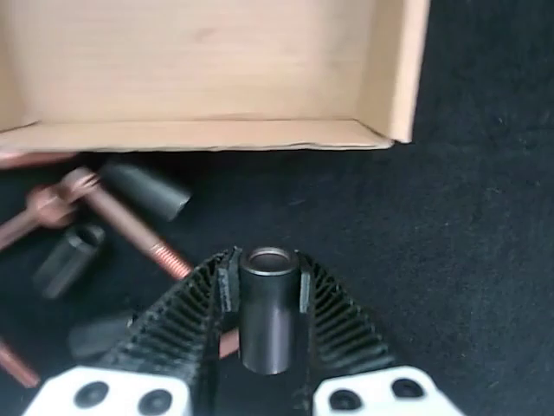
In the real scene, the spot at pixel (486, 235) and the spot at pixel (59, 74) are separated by 18.8 centimeters, point to point.
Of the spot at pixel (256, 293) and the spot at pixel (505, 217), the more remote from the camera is the spot at pixel (505, 217).
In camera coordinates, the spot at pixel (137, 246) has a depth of 18.4 centimeters.
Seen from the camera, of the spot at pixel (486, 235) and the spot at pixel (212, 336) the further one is the spot at pixel (486, 235).
